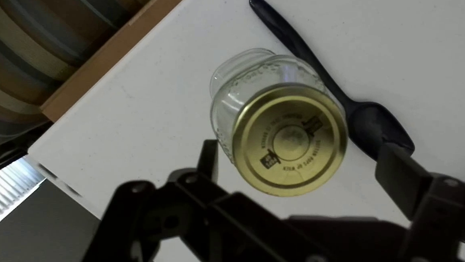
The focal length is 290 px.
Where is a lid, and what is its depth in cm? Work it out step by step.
Position in the image: (289, 140)
Edge pixels: (277, 195), (301, 84)
Span in the image = √((301 - 277)² + (195 - 84)²) = 114 px
Physical span ≈ 6.6 cm
Distance from the camera = focal length · physical span / span in the image = 290 · 6.6 / 114 = 16.8 cm
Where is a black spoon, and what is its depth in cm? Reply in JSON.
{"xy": [375, 128], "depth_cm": 33.0}
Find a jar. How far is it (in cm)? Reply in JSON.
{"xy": [277, 117], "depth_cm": 16.2}
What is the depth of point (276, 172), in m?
0.17
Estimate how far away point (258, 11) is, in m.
0.30
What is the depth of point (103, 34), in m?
0.36
